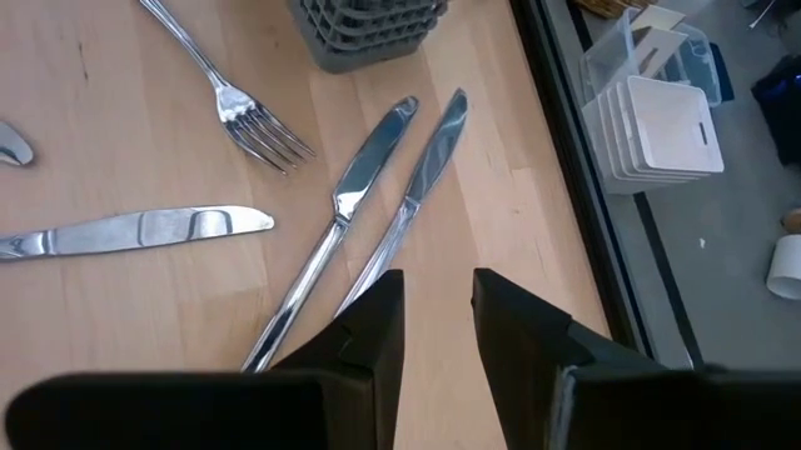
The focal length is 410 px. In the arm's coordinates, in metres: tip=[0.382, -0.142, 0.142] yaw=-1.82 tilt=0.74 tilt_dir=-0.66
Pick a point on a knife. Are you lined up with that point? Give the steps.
Knife: pixel (382, 141)
Spot straight below the gripper: (331, 324)
Gap right in the image ~ 0.027 m
Gap up in the image ~ 0.121 m
Image right, in the arm's axes = (cos(yaw), sin(yaw)) = (cos(-1.82), sin(-1.82)) = (-0.247, -0.969)
Image up, in the arm's axes = (-sin(yaw), cos(yaw)) = (0.969, -0.247)
Move = gap right * image right + gap up * image up = 0.027 * (-0.247, -0.969) + 0.121 * (0.969, -0.247) = (0.111, -0.056) m
Goal = tip + move = (0.382, -0.142) + (0.111, -0.056) = (0.493, -0.198) m
Distance to move = sqrt(0.111**2 + (-0.056)**2) = 0.124 m
Lined up (within 0.02 m)? 0.124 >= 0.02, so no
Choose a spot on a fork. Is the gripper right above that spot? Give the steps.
Fork: pixel (254, 126)
Spot straight below the gripper: (331, 324)
Gap right in the image ~ -0.055 m
Gap up in the image ~ 0.115 m
Image right, in the arm's axes = (cos(yaw), sin(yaw)) = (cos(-1.82), sin(-1.82)) = (-0.247, -0.969)
Image up, in the arm's axes = (-sin(yaw), cos(yaw)) = (0.969, -0.247)
Move = gap right * image right + gap up * image up = -0.055 * (-0.247, -0.969) + 0.115 * (0.969, -0.247) = (0.125, 0.025) m
Goal = tip + move = (0.382, -0.142) + (0.125, 0.025) = (0.507, -0.117) m
Distance to move = sqrt(0.125**2 + 0.025**2) = 0.127 m
Lined up (within 0.02 m)? 0.127 >= 0.02, so no
